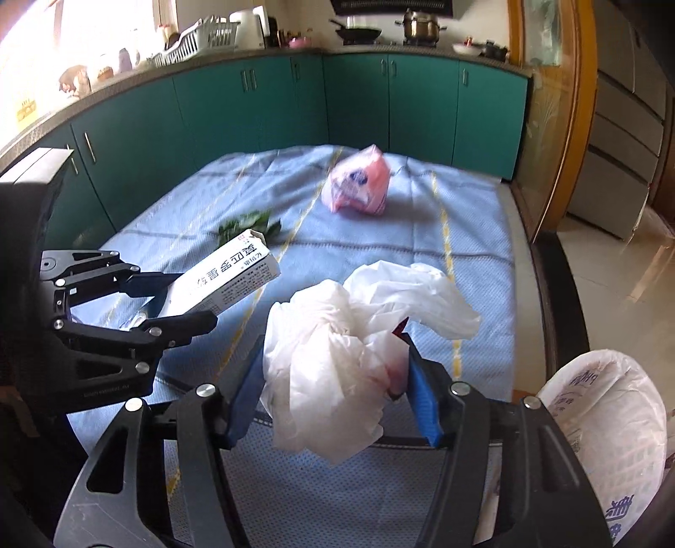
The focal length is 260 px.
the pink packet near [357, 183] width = 61 millimeters
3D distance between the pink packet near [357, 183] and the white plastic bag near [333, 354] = 198 millimeters
